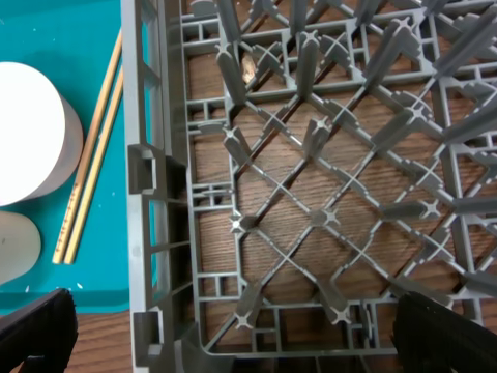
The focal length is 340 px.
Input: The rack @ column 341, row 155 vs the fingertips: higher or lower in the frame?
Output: higher
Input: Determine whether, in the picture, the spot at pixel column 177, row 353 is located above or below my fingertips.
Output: below
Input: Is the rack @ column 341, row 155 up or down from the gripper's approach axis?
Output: down
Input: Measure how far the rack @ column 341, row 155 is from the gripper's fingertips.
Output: ~0.208 meters
